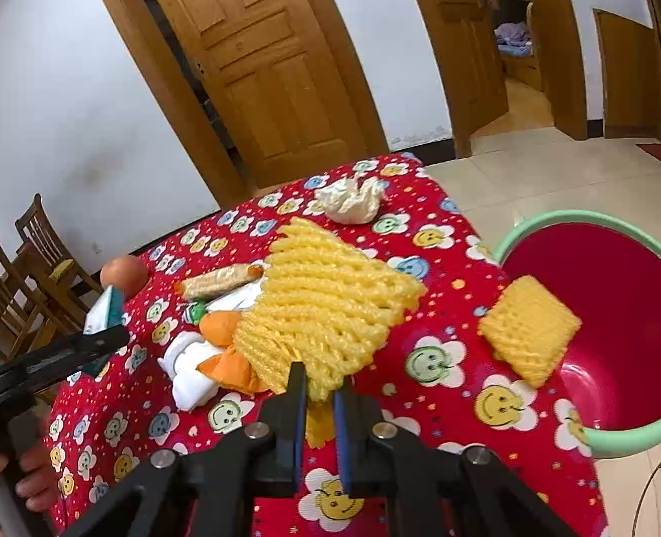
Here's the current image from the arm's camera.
the spot at pixel (186,302) z-depth: 32.3 centimeters
more distant: the spot at pixel (337,386) or the spot at pixel (257,141): the spot at pixel (257,141)
the spot at pixel (284,111) observed depth: 159.4 centimeters
the spot at pixel (315,494) depth (from camera): 13.9 centimeters
sensor-to-spot at pixel (309,143) distance: 170.6 centimeters
distance between the spot at pixel (309,143) and the spot at pixel (337,386): 178.5 centimeters
